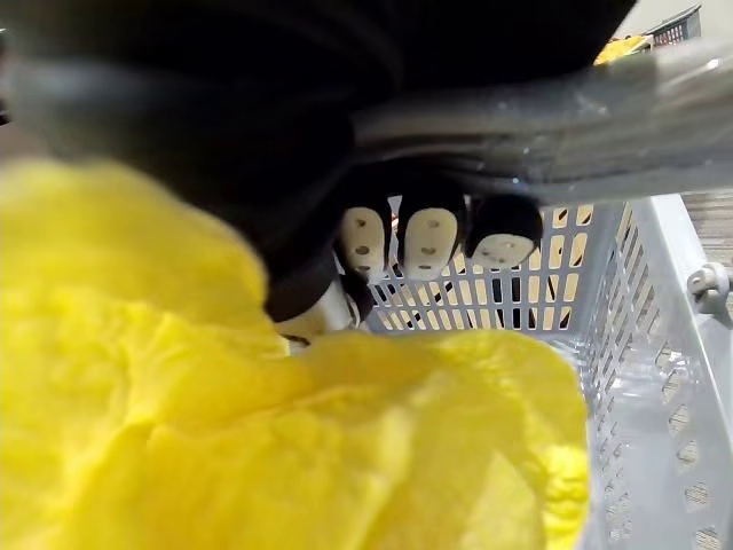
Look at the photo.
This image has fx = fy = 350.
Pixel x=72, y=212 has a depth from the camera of 9.9 centimetres.
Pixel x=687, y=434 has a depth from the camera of 14.5 centimetres.
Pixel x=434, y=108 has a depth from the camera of 7.4 centimetres.
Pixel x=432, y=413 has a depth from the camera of 9.4 centimetres.
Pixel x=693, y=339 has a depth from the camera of 13.9 centimetres.
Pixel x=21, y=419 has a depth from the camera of 10.6 centimetres.
